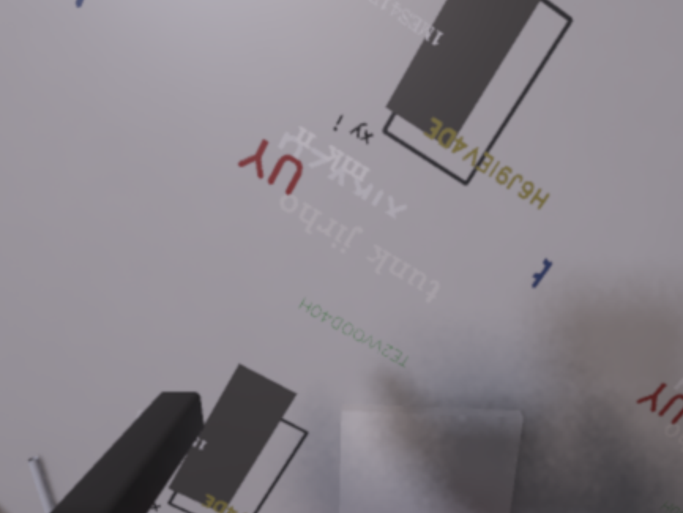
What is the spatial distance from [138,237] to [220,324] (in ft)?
0.144

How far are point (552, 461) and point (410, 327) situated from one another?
0.088m

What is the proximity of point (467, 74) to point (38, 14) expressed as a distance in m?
0.143

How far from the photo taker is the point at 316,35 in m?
0.171

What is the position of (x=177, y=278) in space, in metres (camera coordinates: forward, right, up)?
(0.197, -0.061, -0.009)

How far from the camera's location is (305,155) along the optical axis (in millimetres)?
181

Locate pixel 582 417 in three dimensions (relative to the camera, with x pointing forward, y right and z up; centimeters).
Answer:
(19.3, 10.2, -6.8)

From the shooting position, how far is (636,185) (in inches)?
6.68

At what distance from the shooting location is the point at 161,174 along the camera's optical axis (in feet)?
0.618

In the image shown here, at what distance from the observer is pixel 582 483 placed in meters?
0.200

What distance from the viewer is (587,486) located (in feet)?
0.656

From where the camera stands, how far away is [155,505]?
223mm

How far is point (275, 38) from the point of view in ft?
0.568
